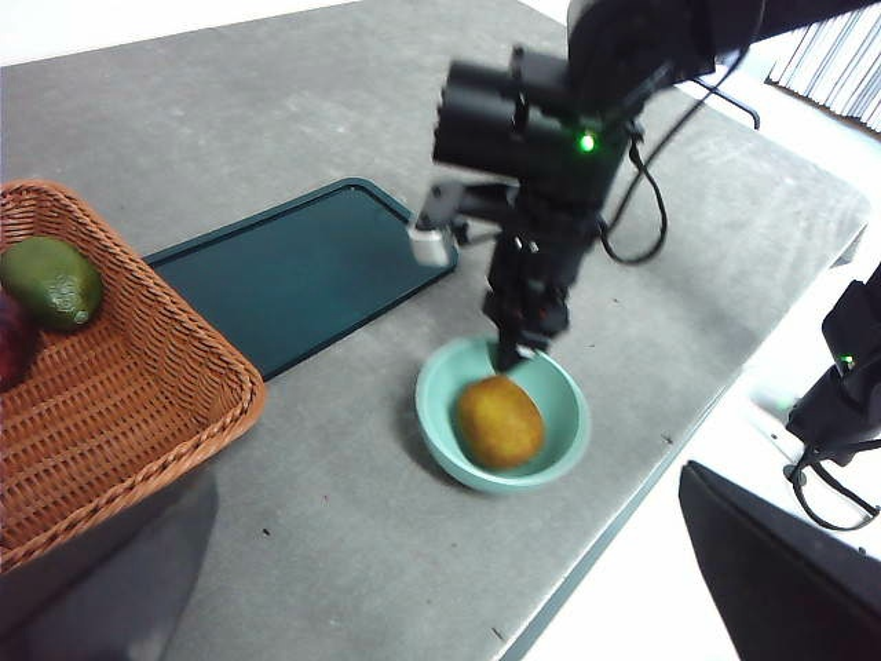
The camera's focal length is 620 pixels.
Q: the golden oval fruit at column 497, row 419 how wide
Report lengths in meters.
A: About 0.060 meters.
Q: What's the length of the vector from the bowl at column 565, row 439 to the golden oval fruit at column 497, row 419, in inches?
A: About 2.0 inches.
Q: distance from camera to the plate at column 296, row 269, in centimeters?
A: About 56.0 centimeters.
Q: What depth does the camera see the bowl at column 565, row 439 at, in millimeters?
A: About 444 millimeters.
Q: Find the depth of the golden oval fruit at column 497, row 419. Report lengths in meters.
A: About 0.440 meters.
